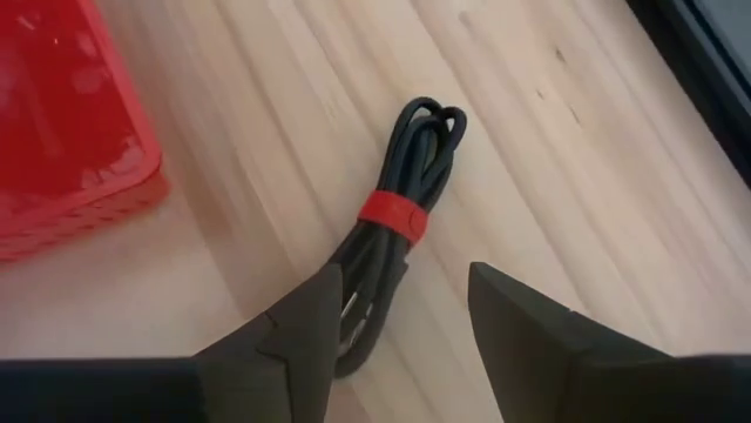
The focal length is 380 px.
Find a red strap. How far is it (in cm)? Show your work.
Location: (390, 210)
Endpoints: (368, 201), (425, 229)
Size in pixels = √((425 − 368)² + (229 − 201)²) = 64 px
Actual size ≈ 2.5 cm
Depth = focal length × actual size / size in pixels = 380 × 2.5 / 64 = 14.8 cm
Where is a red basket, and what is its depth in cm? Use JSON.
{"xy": [53, 27], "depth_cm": 12.2}
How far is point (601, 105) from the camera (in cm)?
21.3
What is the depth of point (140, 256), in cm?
15.7
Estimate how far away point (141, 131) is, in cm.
11.0
